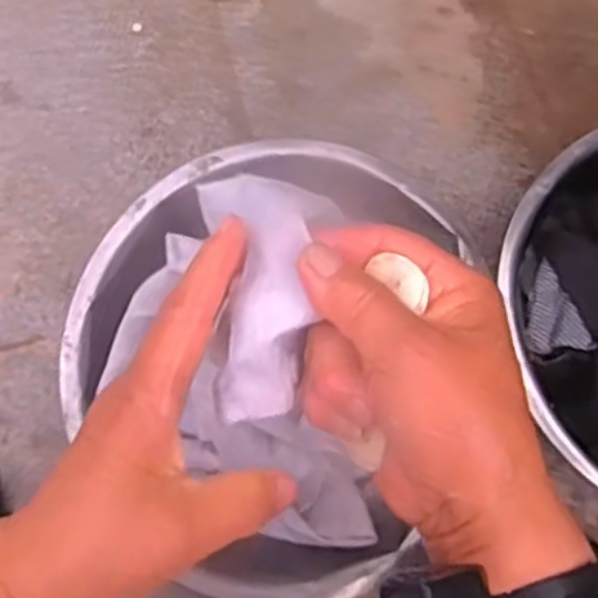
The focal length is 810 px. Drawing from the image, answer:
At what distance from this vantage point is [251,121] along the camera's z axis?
81.3 centimetres

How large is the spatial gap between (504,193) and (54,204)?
0.444 m

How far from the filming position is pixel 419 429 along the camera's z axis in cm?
27.9

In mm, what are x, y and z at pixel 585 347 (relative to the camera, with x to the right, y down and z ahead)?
(227, 35, 653)

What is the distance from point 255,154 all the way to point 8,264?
0.270m

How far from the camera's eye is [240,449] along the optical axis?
2.072ft

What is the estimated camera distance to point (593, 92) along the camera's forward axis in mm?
824

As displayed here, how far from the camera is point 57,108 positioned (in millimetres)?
794

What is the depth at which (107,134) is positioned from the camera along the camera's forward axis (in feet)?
2.608

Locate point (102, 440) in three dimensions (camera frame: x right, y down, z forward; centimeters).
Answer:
(-6.9, 4.8, 29.0)

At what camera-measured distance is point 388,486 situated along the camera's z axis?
313mm

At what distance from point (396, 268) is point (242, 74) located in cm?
56.7

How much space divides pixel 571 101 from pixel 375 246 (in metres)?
0.599

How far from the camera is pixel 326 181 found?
0.688 m

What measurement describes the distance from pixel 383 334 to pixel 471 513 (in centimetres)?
6.5

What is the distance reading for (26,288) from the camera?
761 millimetres

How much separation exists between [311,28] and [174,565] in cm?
67.8

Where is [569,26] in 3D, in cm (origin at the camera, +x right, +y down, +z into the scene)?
(28.9, -29.3, 83.9)
